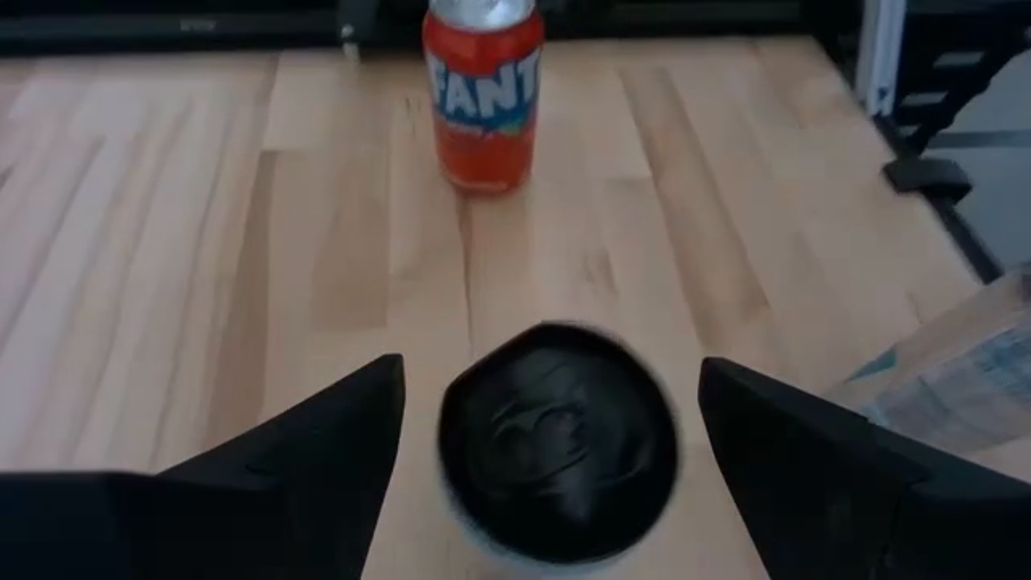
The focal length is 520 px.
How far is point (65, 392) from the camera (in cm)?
27.5
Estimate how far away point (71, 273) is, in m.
0.313
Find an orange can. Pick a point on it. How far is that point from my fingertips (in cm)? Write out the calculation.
Where the fingertips would meet: at (567, 386), depth ≈ 11.0 cm
Orange can: at (480, 33), depth ≈ 25.7 cm
Forward = object depth - fingertip depth = 25.7 - 11.0 = 14.7 cm
Right of the fingertips ≈ -2.9 cm
Down from the fingertips ≈ -14.9 cm
Straight-line distance = √(forward² + right² + down²) = √(14.7² + (-2.9)² + (-14.9)²) = 21.1 cm
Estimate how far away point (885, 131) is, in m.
0.412
